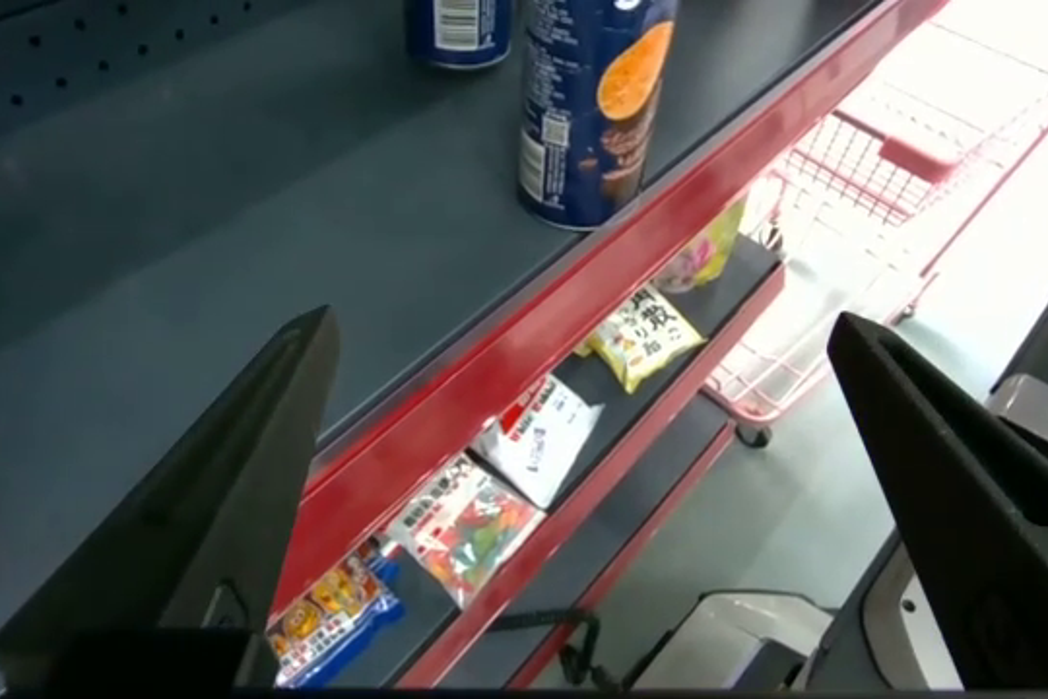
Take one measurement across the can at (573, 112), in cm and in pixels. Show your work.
True span ≈ 5.9 cm
Edges: (525, 110), (653, 116)
Span in the image = √((653 − 525)² + (116 − 110)²) = 128 px
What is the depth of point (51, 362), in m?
0.274
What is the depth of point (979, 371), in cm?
140.9
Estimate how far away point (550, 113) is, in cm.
28.3
